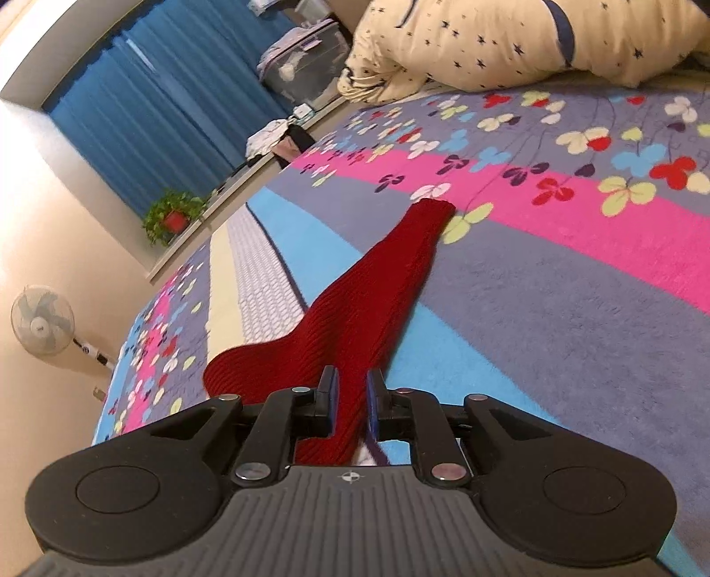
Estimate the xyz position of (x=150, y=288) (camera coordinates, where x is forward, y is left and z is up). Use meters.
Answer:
(1.775, 1.232, 0.053)

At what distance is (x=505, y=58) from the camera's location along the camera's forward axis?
46.4 cm

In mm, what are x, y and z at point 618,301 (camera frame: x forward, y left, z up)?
(184, -194, -3)

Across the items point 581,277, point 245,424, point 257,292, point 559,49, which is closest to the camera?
point 245,424

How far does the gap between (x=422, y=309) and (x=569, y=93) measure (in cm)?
51.3

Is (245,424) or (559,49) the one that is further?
(559,49)

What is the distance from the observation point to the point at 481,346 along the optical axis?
9.47 inches

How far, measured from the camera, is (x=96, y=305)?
5.290 ft

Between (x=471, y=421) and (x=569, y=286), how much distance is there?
0.204m

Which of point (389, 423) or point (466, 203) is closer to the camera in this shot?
point (389, 423)

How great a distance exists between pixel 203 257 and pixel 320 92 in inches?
51.26

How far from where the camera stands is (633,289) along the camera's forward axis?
180 mm

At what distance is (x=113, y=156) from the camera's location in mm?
1855

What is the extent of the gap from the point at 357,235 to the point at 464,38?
50.2 centimetres

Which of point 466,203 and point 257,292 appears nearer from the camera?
point 466,203

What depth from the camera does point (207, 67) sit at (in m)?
1.833

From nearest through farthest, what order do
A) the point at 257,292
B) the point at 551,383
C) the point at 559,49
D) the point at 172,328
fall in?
1. the point at 551,383
2. the point at 559,49
3. the point at 257,292
4. the point at 172,328

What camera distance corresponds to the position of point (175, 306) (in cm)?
93.3

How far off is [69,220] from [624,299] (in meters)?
2.285

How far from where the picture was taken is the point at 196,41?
1706 mm

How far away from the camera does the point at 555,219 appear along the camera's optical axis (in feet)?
0.910

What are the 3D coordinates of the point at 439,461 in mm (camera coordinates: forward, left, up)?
(60, -18, -33)

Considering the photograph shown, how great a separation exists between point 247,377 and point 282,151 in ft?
5.572
